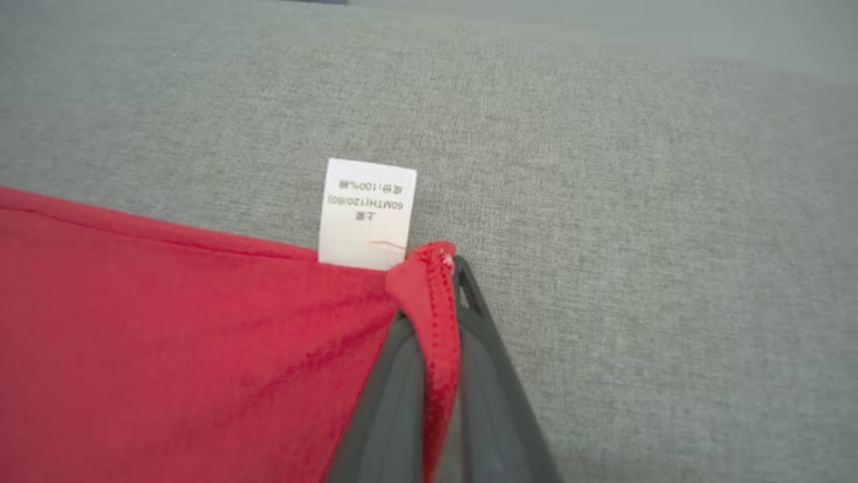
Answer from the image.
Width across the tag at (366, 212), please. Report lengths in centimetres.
2.8 centimetres

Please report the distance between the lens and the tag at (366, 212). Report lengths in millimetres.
104 millimetres

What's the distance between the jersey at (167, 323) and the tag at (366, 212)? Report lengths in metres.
0.071 metres

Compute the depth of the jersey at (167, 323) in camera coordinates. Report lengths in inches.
4.0 inches

